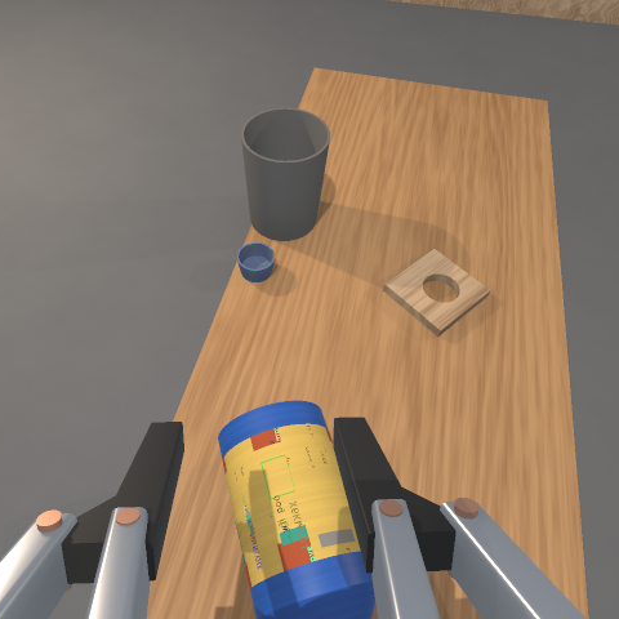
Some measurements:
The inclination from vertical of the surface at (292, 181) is 3 degrees.
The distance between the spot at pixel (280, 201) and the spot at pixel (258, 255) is 0.051 m.
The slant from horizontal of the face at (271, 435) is 7 degrees.
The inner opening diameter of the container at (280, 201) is 0.066 m.
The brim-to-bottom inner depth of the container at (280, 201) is 0.082 m.
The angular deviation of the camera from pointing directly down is 36 degrees.
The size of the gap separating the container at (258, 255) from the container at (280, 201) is 0.022 m.
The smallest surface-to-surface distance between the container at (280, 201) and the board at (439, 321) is 0.087 m.
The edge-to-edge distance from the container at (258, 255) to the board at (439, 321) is 0.092 m.
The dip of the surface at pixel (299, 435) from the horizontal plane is 20 degrees.
